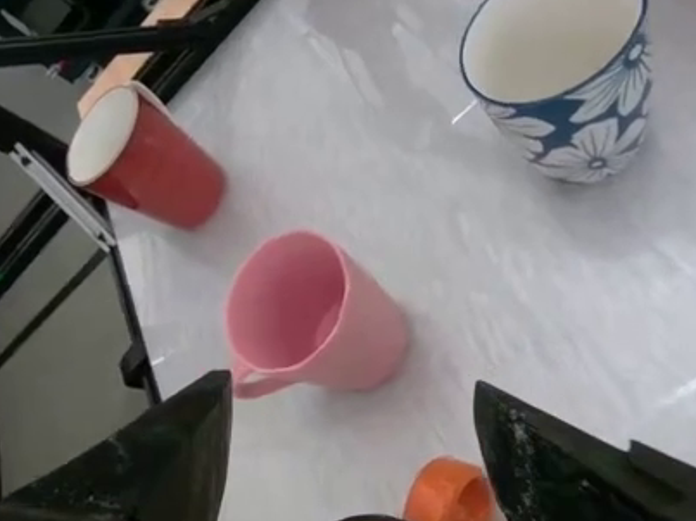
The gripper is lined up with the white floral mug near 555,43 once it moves 11.5 centimetres to the right and 7.5 centimetres up.
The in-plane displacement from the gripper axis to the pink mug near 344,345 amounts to 1.9 centimetres to the right and 7.9 centimetres down.
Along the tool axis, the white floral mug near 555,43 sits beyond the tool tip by 19.5 centimetres.
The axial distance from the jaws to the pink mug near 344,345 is 18.3 centimetres.
